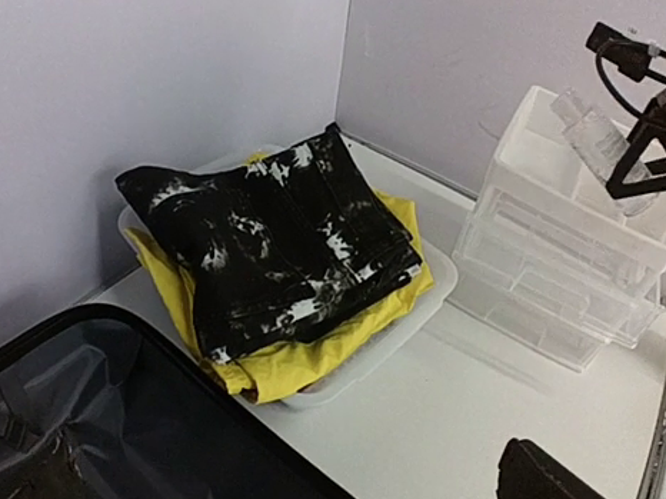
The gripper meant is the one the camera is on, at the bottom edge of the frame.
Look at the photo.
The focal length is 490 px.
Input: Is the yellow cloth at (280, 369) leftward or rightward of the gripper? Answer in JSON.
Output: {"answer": "left"}
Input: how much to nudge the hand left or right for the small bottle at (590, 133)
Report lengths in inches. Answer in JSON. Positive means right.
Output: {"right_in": 9.6}
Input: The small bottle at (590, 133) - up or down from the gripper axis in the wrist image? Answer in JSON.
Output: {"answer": "up"}
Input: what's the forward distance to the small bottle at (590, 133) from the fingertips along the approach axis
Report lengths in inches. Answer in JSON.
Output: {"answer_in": 11.0}
